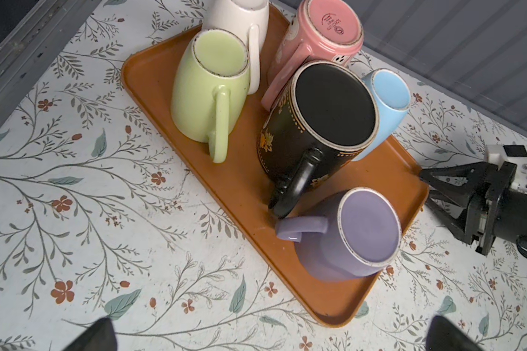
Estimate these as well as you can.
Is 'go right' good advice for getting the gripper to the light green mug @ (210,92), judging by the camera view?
no
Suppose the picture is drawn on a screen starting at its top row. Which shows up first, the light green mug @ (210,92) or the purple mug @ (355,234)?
the light green mug
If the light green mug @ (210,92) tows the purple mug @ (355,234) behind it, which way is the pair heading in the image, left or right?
left
